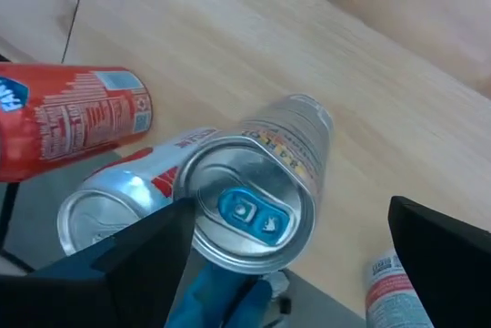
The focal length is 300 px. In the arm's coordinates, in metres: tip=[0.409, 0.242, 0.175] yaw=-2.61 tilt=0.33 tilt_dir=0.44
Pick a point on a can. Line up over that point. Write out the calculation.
Can: pixel (64, 113)
Going straight down, the gripper lands at: (295, 214)
Gap right in the image ≈ -0.141 m
Gap up in the image ≈ 0.027 m
Image right, in the arm's axes = (cos(yaw), sin(yaw)) = (cos(-2.61), sin(-2.61)) = (-0.862, -0.507)
Image up, in the arm's axes = (-sin(yaw), cos(yaw)) = (0.507, -0.862)
Move = gap right · image right + gap up · image up = -0.141 · (-0.862, -0.507) + 0.027 · (0.507, -0.862) = (0.135, 0.048) m
Goal = tip + move = (0.409, 0.242) + (0.135, 0.048) = (0.544, 0.290) m
Distance to move = √(0.135² + 0.048²) = 0.143 m
Lined up before moving (within 0.02 m)? 0.143 ≥ 0.02, so no
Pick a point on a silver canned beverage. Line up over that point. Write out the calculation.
Silver canned beverage: pixel (126, 190)
Going straight down, the gripper lands at: (295, 214)
Gap right in the image ≈ -0.079 m
Gap up in the image ≈ -0.002 m
Image right, in the arm's axes = (cos(yaw), sin(yaw)) = (cos(-2.61), sin(-2.61)) = (-0.862, -0.507)
Image up, in the arm's axes = (-sin(yaw), cos(yaw)) = (0.507, -0.862)
Move = gap right · image right + gap up · image up = -0.079 · (-0.862, -0.507) + (-0.002) · (0.507, -0.862) = (0.067, 0.042) m
Goal = tip + move = (0.409, 0.242) + (0.067, 0.042) = (0.476, 0.284) m
Distance to move = √(0.067² + 0.042²) = 0.079 m
Lined up before moving (within 0.02 m)? 0.079 ≥ 0.02, so no
